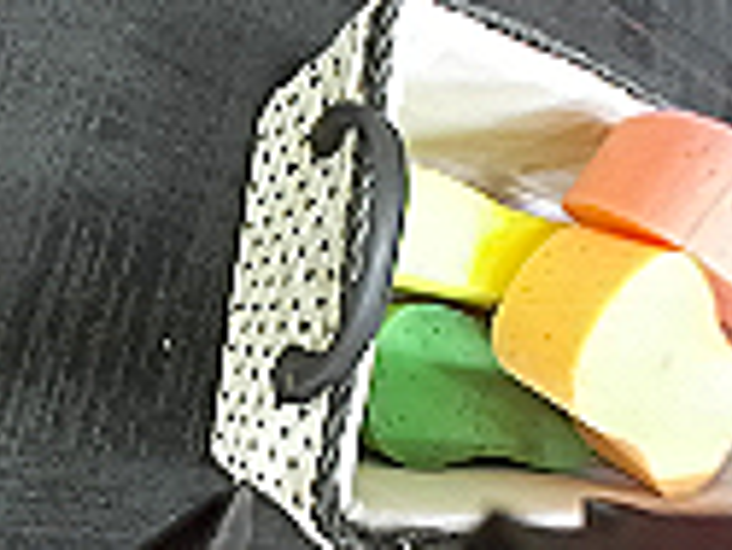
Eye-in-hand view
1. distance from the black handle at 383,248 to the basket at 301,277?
approx. 0.100 metres
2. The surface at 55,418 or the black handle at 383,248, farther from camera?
the surface at 55,418
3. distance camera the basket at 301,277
approx. 0.290 metres
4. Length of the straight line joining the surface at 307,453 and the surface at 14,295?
approx. 0.214 metres
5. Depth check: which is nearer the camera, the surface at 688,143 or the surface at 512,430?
the surface at 688,143
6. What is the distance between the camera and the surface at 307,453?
approx. 0.239 metres
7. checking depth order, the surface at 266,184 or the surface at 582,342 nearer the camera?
the surface at 582,342
